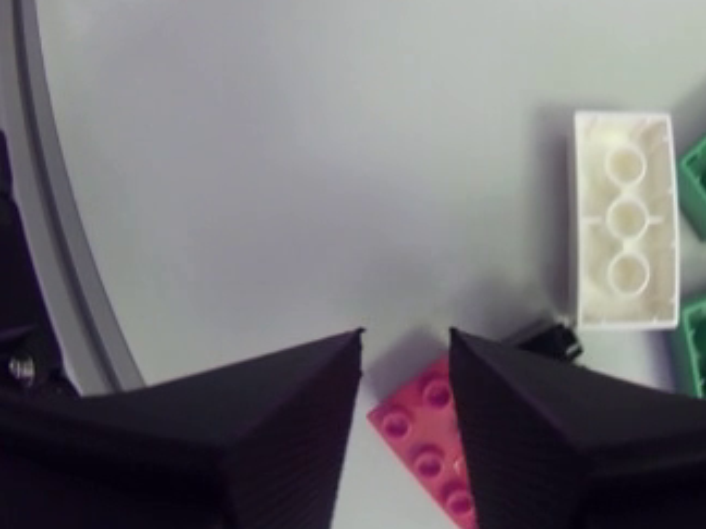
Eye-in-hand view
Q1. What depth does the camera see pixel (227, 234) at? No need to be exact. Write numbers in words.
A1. nineteen centimetres

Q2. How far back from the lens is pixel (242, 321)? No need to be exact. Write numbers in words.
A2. eighteen centimetres

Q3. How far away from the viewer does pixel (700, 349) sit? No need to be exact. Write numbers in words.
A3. twelve centimetres

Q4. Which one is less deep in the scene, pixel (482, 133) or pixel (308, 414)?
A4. pixel (308, 414)

